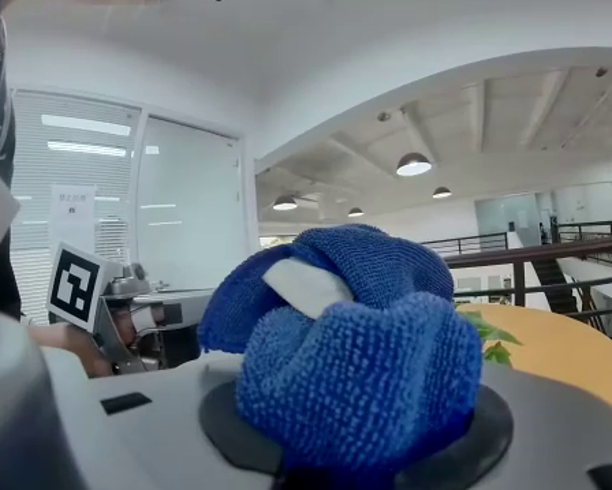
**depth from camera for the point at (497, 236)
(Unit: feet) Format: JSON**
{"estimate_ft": 14.6}

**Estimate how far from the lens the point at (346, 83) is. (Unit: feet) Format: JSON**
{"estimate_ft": 4.5}

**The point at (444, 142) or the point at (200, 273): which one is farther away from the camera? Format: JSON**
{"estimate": "point at (444, 142)"}

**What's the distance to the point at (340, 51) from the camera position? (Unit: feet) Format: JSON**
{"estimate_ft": 4.6}

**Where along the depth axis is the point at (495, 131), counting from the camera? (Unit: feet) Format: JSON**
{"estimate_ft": 10.8}

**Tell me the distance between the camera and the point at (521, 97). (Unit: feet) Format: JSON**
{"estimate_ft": 6.6}

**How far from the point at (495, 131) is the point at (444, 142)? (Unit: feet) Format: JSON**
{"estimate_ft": 4.5}

